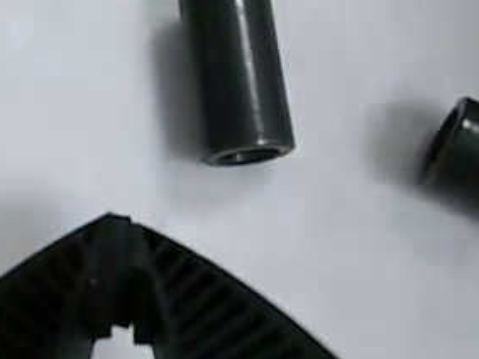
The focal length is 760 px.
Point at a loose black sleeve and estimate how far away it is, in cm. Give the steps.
Location: (237, 68)
Opposite edges: (196, 73), (279, 59)
Size in pixels = sqrt((279 - 196)^2 + (73 - 59)^2) = 84 px
Real size: about 1.7 cm
Distance from the camera = focal length * real size / size in pixels = 760 * 1.7 / 84 = 15.4 cm
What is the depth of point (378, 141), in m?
0.158
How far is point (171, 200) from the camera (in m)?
0.157
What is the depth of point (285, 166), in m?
0.158
